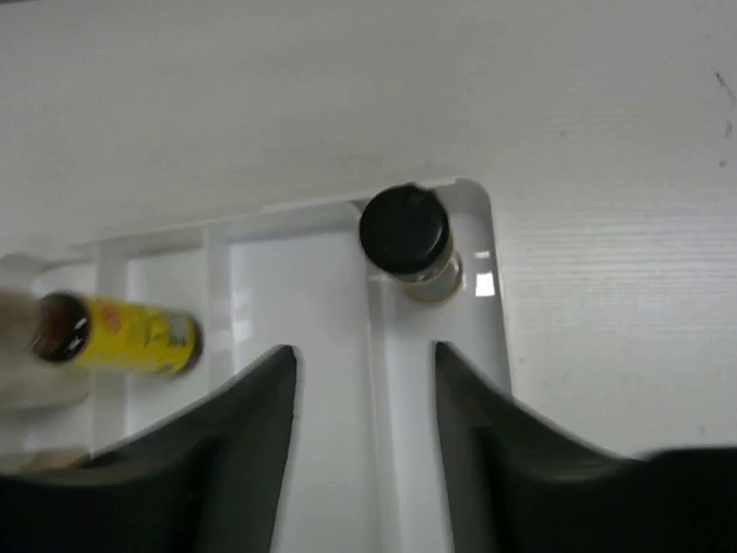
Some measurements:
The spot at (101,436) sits 36.0cm from the camera.
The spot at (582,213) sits 32.5cm from the camera.
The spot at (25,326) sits 23.5cm from the camera.
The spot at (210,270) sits 36.1cm from the camera.
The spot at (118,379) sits 36.9cm from the camera.
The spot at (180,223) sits 38.7cm from the camera.
